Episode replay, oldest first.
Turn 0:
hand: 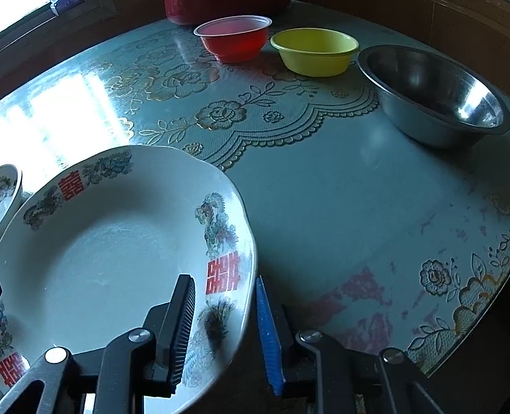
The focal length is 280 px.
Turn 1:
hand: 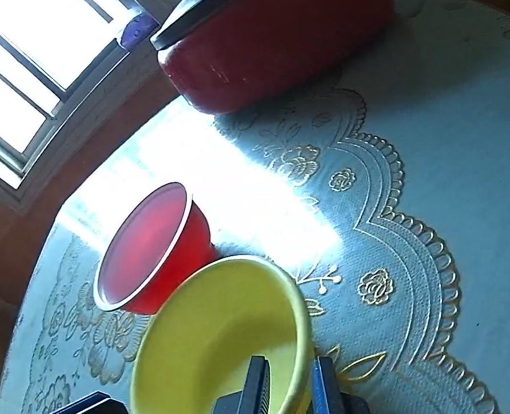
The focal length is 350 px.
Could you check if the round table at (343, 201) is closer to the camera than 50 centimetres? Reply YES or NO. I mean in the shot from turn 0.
YES
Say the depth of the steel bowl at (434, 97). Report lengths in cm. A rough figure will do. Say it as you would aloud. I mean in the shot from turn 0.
Twenty-six centimetres
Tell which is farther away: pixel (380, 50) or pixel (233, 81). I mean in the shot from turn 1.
Pixel (233, 81)
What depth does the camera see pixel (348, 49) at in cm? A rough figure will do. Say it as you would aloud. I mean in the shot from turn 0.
Thirty-one centimetres
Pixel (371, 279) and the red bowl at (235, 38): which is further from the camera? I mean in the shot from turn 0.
The red bowl at (235, 38)
